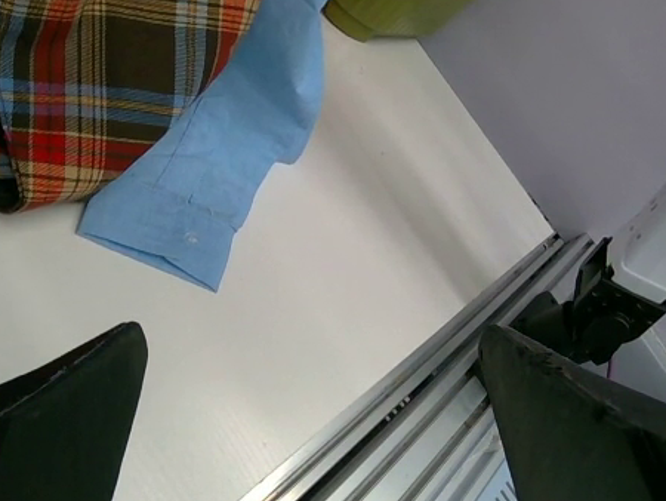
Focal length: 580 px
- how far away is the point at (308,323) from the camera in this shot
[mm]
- Approx. 464 mm
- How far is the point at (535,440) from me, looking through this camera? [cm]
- Approx. 11 cm
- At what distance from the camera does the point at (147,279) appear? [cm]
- Approx. 40 cm
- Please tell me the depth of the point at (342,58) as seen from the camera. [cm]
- Approx. 69 cm
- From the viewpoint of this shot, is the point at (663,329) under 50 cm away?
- Nope
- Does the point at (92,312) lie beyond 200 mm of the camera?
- Yep
